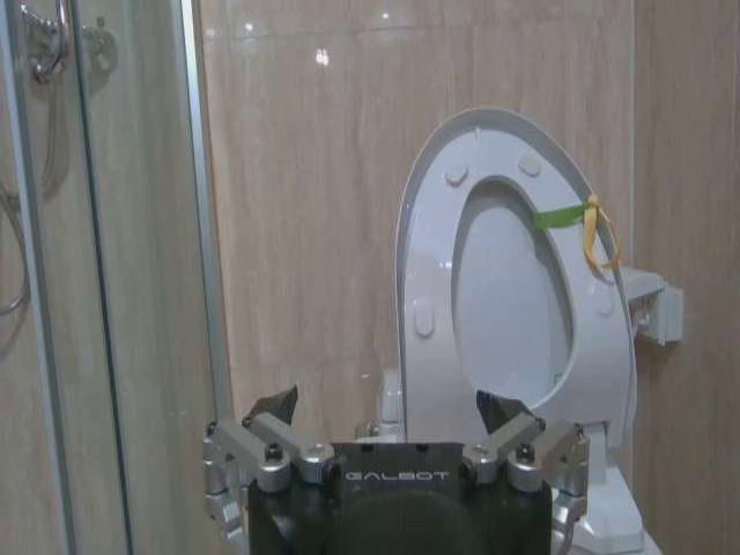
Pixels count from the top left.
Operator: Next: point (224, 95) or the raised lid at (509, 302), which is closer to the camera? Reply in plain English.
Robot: Of point (224, 95) and the raised lid at (509, 302), the shallower in depth is the raised lid at (509, 302).
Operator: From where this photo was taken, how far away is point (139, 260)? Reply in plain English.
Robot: The camera is separated from point (139, 260) by 84.8 cm.
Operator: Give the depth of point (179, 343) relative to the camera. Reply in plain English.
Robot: Along the camera's viewing axis, point (179, 343) is 87.5 cm out.
